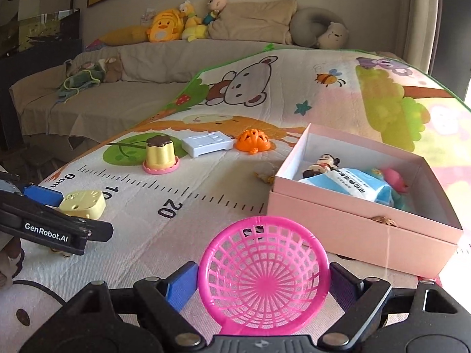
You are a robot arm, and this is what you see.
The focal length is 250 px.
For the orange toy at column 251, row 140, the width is 2.2 inches.
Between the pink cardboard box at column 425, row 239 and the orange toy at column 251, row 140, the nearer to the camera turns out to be the pink cardboard box.
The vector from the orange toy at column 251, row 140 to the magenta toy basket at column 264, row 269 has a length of 12.3 inches.
